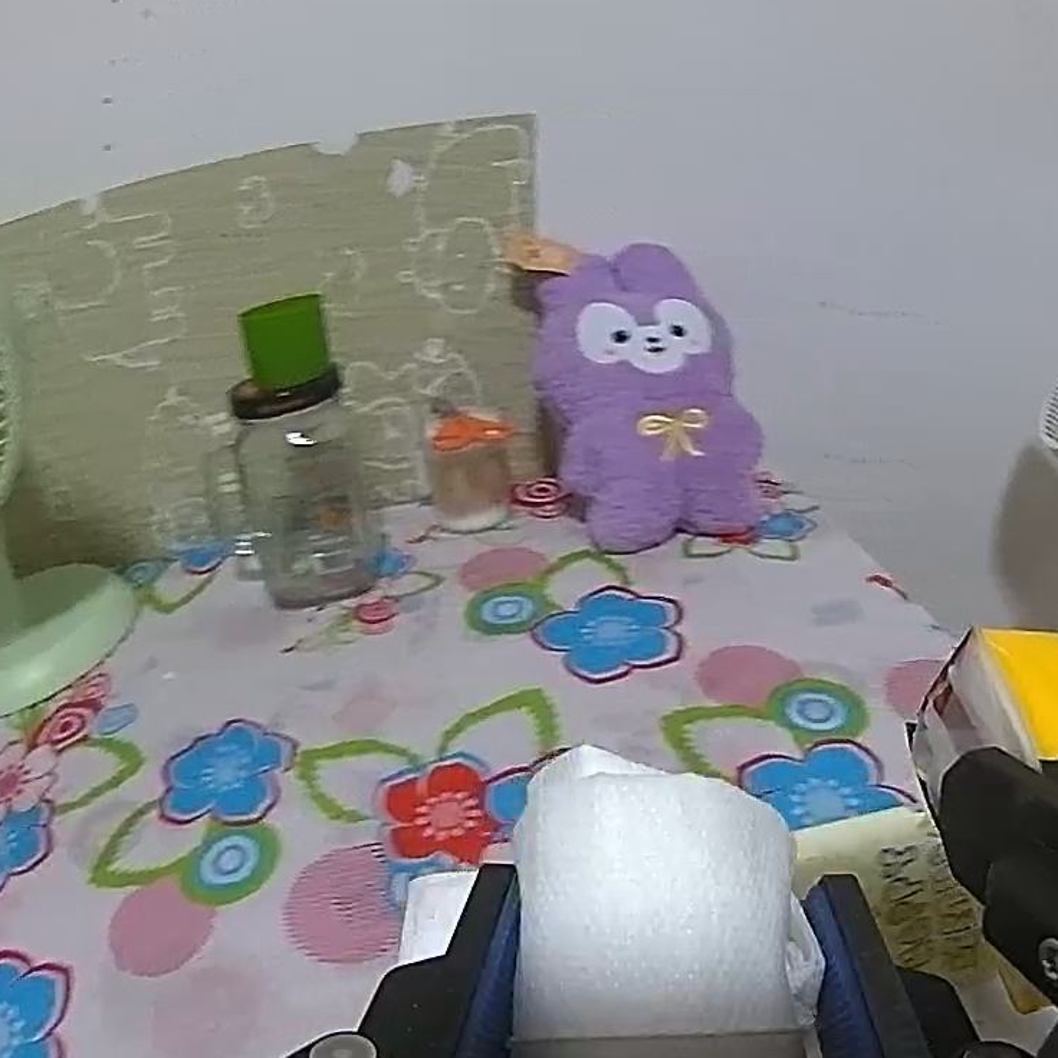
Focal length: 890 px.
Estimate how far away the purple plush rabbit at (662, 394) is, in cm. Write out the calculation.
True size ~ 11.6 cm
Edges: (562, 422), (731, 376)
Apparent size = sqrt((731 - 562)**2 + (422 - 376)**2) = 175 px
Distance = focal length * true size / apparent size = 890 * 11.6 / 175 = 59.0 cm
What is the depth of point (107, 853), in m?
0.35
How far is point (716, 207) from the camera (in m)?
0.60
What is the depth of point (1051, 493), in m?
0.85
